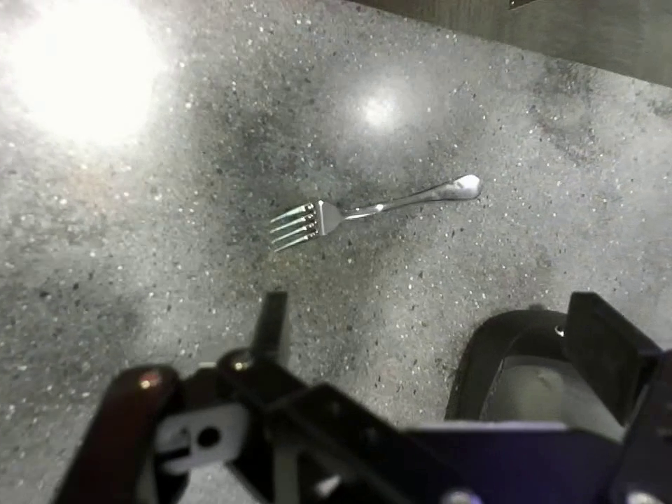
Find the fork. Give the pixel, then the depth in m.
[379, 208], 0.376 meters
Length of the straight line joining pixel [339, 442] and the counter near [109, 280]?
They're about 0.247 meters apart.
